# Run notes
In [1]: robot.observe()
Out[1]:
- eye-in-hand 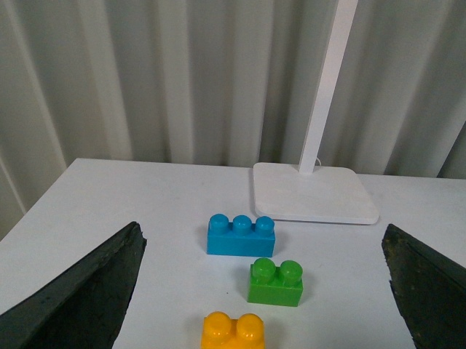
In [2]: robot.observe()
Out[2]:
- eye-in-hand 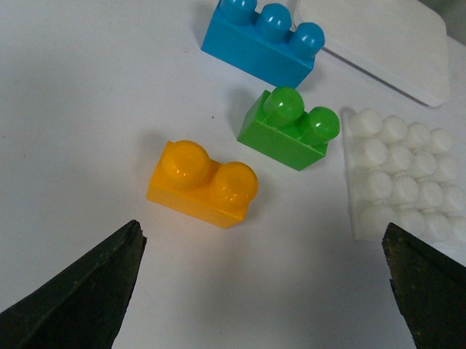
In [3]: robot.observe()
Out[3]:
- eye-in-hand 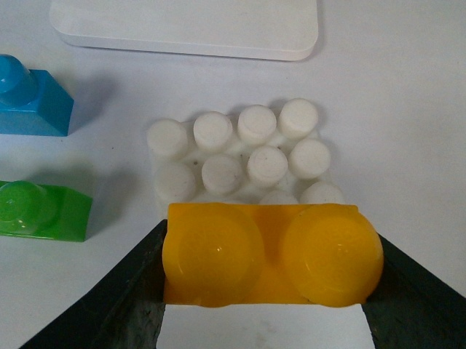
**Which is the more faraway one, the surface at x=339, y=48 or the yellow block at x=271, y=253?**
surface at x=339, y=48

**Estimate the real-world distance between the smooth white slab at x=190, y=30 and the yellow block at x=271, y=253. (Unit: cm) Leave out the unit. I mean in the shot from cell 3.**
21

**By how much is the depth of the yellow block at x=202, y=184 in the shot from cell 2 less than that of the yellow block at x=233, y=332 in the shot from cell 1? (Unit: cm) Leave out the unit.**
11

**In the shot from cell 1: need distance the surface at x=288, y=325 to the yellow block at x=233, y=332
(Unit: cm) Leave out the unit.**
9

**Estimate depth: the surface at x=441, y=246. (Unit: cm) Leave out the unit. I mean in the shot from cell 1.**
48

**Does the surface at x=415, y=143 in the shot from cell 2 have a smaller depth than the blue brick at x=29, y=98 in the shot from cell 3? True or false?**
False.

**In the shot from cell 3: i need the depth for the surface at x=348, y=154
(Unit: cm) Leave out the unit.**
23

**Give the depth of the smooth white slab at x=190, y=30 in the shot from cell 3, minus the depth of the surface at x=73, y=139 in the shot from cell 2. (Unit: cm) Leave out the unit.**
4

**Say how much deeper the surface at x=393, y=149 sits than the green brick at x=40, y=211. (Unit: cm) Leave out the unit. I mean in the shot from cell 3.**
9

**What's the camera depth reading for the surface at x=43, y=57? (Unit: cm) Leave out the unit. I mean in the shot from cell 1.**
57

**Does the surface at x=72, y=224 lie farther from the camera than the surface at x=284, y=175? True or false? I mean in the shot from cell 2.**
False.

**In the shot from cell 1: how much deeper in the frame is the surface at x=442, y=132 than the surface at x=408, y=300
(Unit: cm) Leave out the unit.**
55

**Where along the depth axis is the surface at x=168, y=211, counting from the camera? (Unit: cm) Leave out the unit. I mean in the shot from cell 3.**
9

